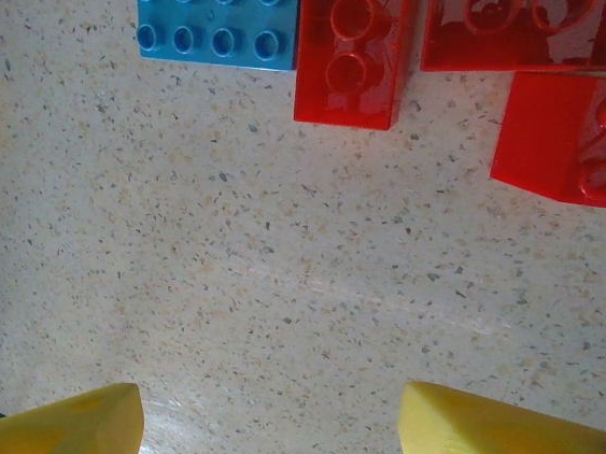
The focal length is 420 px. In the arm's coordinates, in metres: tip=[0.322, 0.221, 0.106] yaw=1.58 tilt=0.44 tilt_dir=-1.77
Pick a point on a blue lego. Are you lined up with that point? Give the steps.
Blue lego: pixel (216, 24)
Going straight down, the gripper lands at: (364, 252)
Error right in the picture ≈ -0.052 m
Error up in the picture ≈ 0.085 m
Picture right, in the arm's axes = (cos(yaw), sin(yaw)) = (cos(1.58), sin(1.58)) = (-0.009, 1.000)
Picture up, in the arm's axes = (-sin(yaw), cos(yaw)) = (-1.000, -0.009)
Move = error right × picture right + error up × picture up = -0.052 × (-0.009, 1.000) + 0.085 × (-1.000, -0.009) = (-0.085, -0.053) m
Goal = tip + move = (0.322, 0.221) + (-0.085, -0.053) = (0.237, 0.168) m
Distance to move = √((-0.085)² + (-0.053)²) = 0.100 m
Lined up (within 0.02 m)? 0.100 ≥ 0.02, so no
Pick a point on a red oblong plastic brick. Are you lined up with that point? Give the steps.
Red oblong plastic brick: pixel (355, 26)
Going straight down, the gripper lands at: (364, 252)
Error right in the picture ≈ -0.003 m
Error up in the picture ≈ 0.081 m
Picture right, in the arm's axes = (cos(yaw), sin(yaw)) = (cos(1.58), sin(1.58)) = (-0.009, 1.000)
Picture up, in the arm's axes = (-sin(yaw), cos(yaw)) = (-1.000, -0.009)
Move = error right × picture right + error up × picture up = -0.003 × (-0.009, 1.000) + 0.081 × (-1.000, -0.009) = (-0.081, -0.004) m
Goal = tip + move = (0.322, 0.221) + (-0.081, -0.004) = (0.241, 0.217) m
Distance to move = √((-0.081)² + (-0.004)²) = 0.081 m
Lined up (within 0.02 m)? 0.081 ≥ 0.02, so no
